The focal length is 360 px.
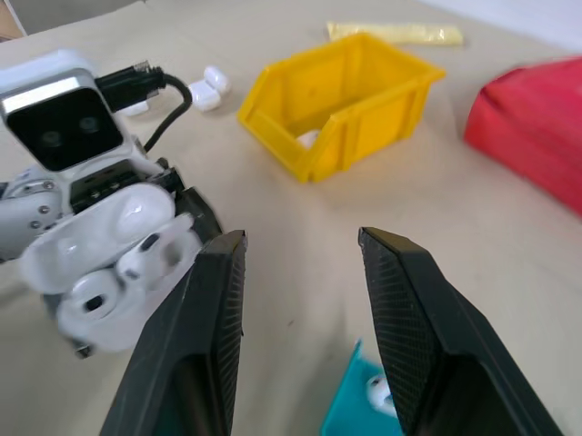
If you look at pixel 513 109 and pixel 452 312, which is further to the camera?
pixel 513 109

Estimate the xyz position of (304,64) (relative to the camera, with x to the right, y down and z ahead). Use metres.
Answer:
(0.018, -0.165, 0.384)

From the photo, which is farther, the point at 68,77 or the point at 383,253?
the point at 68,77

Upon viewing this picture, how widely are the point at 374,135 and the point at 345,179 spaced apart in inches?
2.03

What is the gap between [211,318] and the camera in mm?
61

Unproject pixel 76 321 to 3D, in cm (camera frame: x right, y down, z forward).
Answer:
(-7.1, 3.5, 12.0)

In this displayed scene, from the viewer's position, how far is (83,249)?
0.126m

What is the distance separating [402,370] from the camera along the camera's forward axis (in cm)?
7.0

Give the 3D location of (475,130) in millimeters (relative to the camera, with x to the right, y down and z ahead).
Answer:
(204, -95, 387)

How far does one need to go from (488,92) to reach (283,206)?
254mm

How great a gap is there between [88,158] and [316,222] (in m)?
0.197

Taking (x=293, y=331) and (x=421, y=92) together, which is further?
(x=421, y=92)

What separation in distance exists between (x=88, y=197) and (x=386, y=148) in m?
0.307

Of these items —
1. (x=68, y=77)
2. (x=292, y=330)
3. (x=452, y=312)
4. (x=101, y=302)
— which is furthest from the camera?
(x=292, y=330)

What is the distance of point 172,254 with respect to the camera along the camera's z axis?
0.137 m

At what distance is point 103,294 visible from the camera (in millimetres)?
123

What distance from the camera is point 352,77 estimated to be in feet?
1.428

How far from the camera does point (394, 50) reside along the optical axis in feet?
1.303

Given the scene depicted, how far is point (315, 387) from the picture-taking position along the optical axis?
240 mm

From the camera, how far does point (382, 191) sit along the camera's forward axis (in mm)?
355

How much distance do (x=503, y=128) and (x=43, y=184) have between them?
40.8cm

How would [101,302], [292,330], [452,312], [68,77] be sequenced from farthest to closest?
[292,330] > [68,77] > [101,302] > [452,312]

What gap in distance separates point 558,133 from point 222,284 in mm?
375
